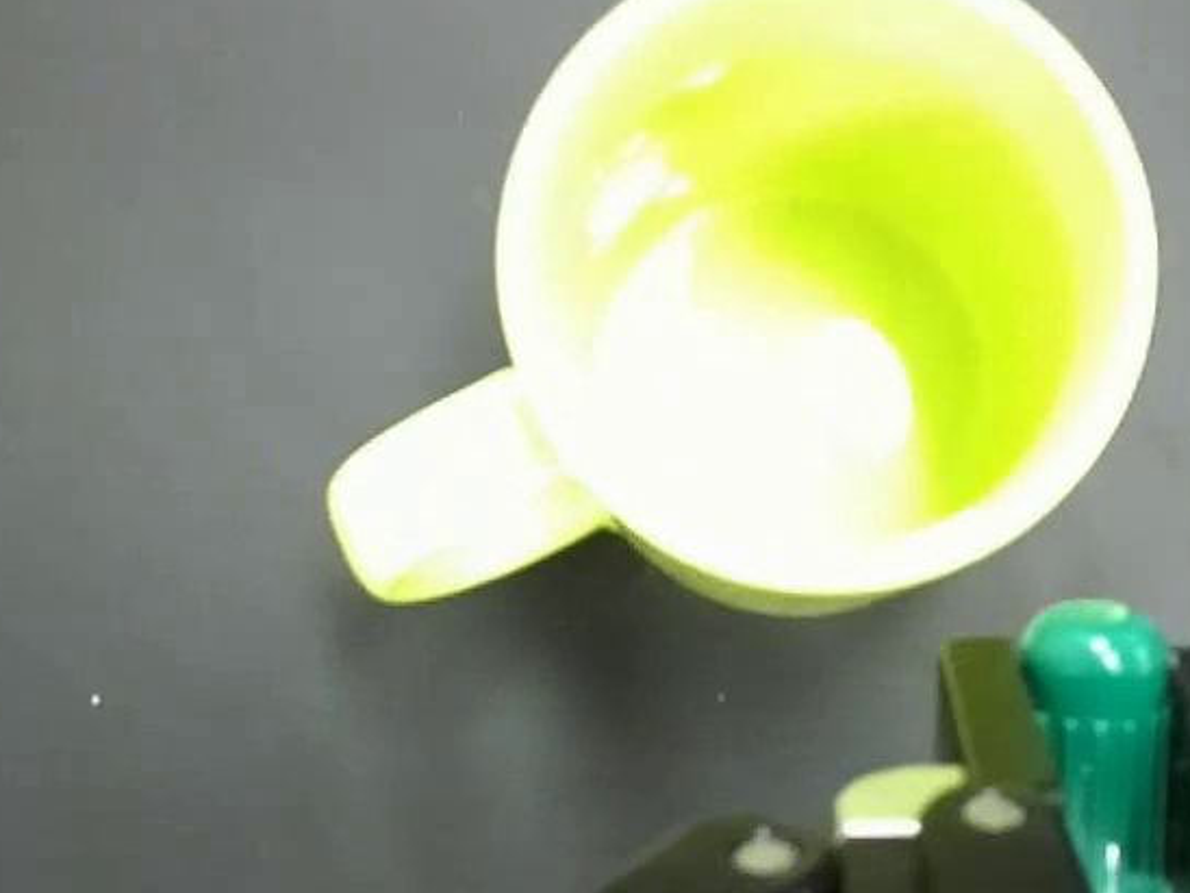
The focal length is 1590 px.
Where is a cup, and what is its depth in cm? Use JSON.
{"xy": [826, 233], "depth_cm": 29.8}
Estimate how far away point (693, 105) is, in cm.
22.9
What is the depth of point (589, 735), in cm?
29.7
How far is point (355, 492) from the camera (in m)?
0.22
